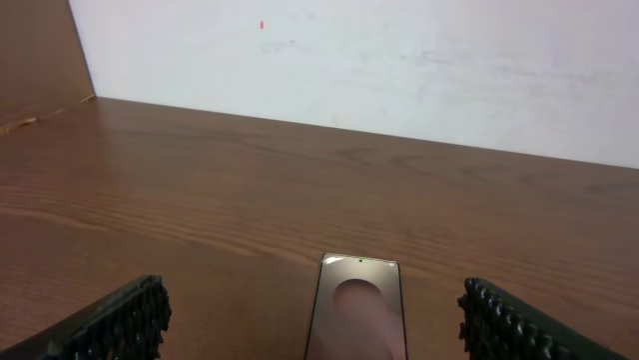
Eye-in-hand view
Question: Sideways, where's the phone seen at (357, 331) compared to the fingertips? (in mm) Tell me briefly.
Answer: Something like 30 mm right.

Question: Report the depth value at the phone seen at (357, 331). (in mm) Tell me briefly.
Answer: Maybe 264 mm.

